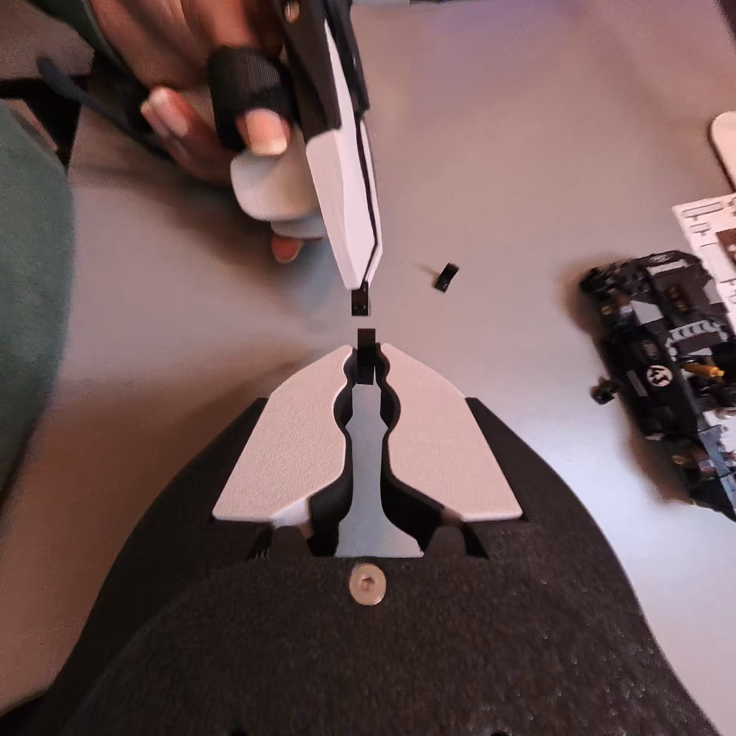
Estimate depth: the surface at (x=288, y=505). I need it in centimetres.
6.5 cm.
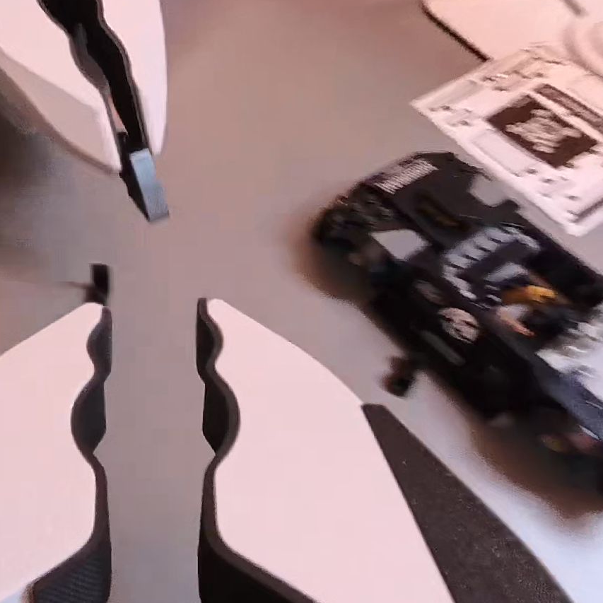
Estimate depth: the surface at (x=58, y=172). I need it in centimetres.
25.6 cm.
